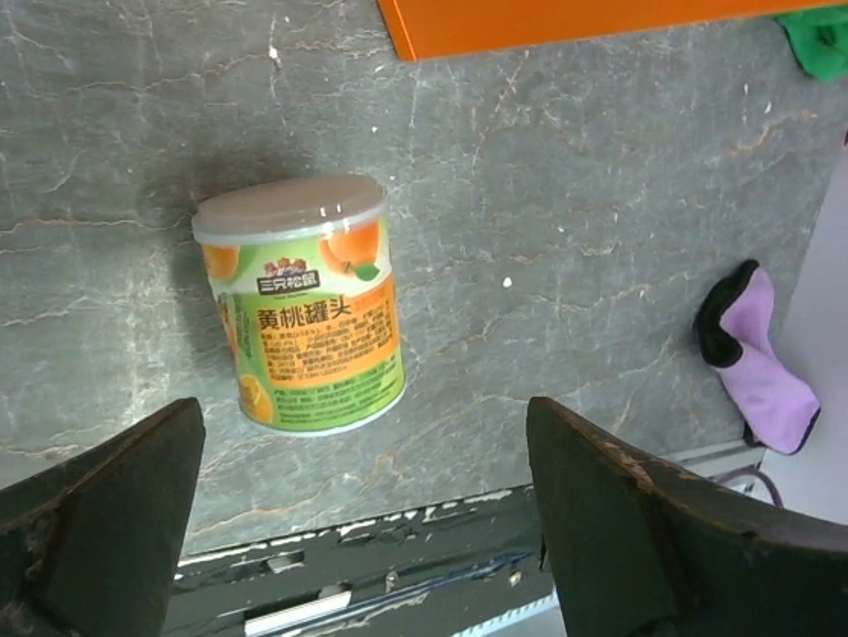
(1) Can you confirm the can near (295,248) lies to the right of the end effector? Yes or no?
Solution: no
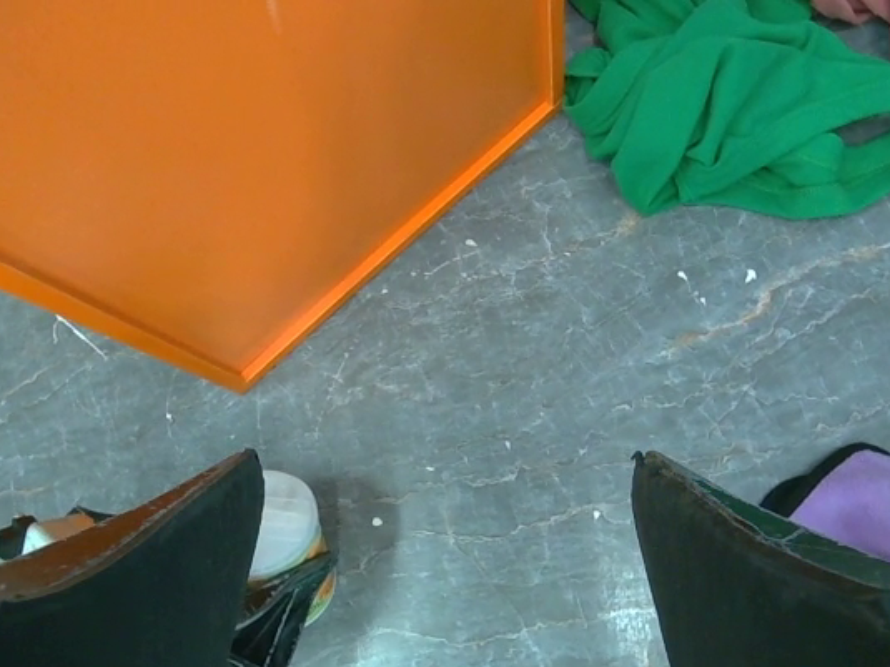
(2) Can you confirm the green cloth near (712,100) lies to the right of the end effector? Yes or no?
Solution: yes
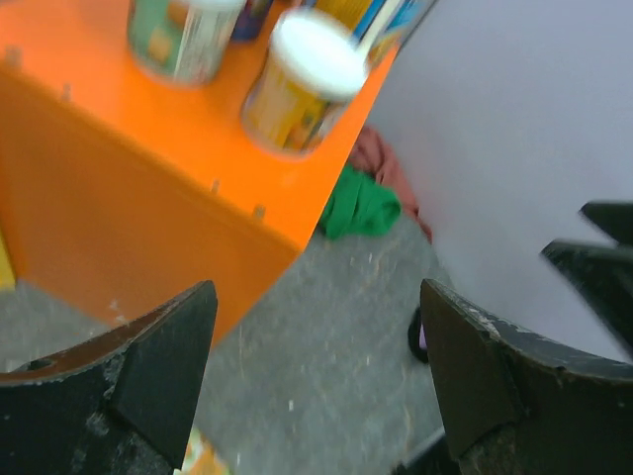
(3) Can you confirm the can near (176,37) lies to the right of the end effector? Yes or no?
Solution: no
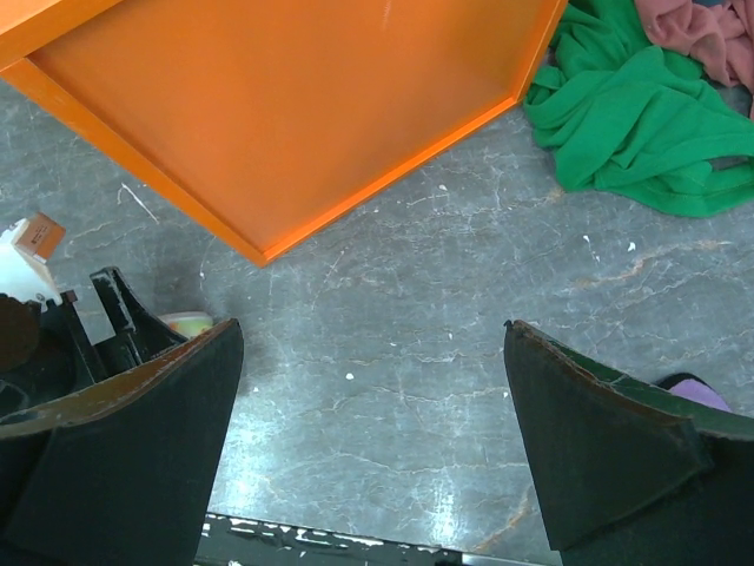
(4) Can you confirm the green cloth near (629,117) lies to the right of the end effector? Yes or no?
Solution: yes
